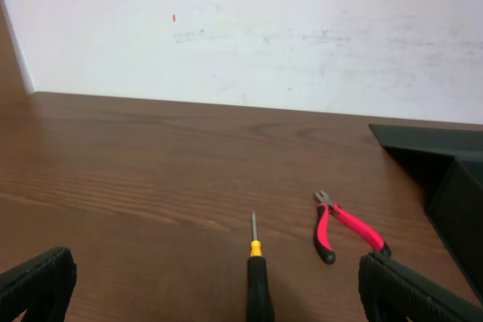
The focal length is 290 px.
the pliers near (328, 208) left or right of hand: right
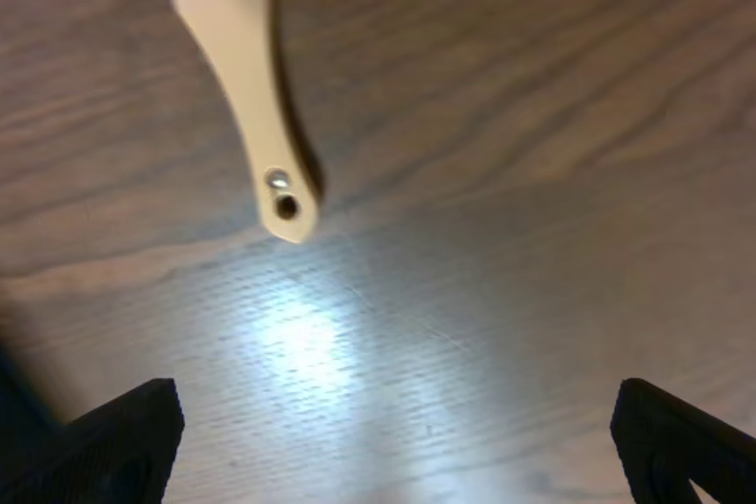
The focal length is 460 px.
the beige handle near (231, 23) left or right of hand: left
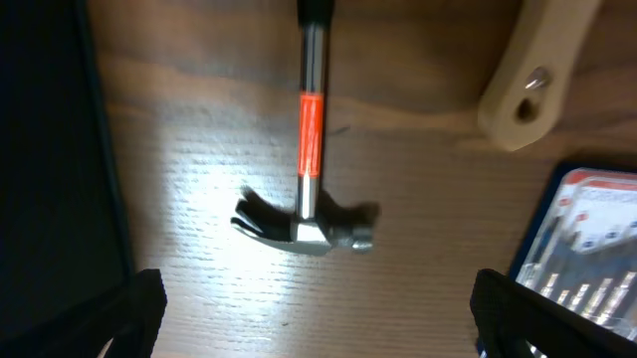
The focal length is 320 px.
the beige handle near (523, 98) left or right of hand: right
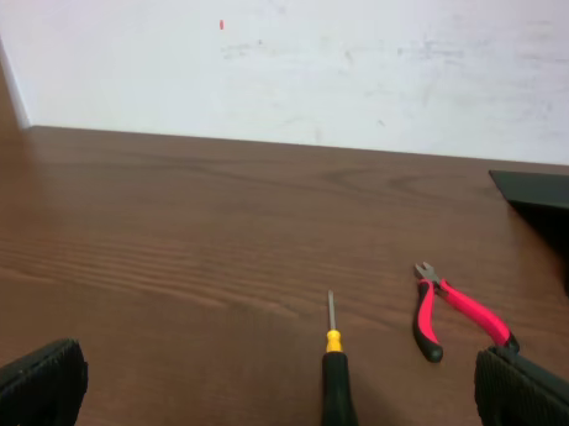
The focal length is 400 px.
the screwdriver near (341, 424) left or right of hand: right
